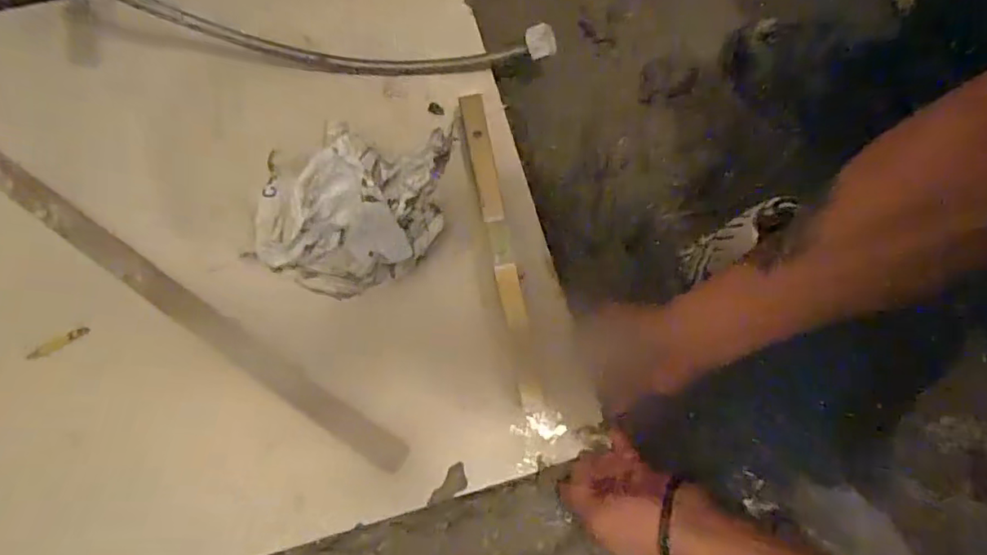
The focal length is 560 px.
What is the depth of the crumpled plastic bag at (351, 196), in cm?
49.0
